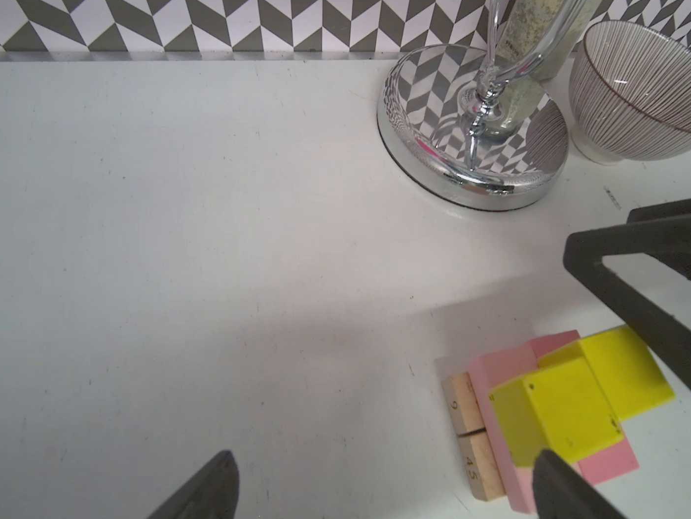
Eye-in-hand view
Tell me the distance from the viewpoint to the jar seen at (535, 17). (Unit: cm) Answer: About 27.3 cm from the camera.
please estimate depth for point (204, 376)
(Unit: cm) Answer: Its depth is about 16.4 cm.
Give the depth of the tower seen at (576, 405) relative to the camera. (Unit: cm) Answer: I'd say 10.8 cm.
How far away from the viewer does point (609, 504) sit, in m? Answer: Depth: 0.059 m.
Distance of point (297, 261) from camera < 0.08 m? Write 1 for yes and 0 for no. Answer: 0
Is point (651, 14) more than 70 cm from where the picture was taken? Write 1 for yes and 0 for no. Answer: 0
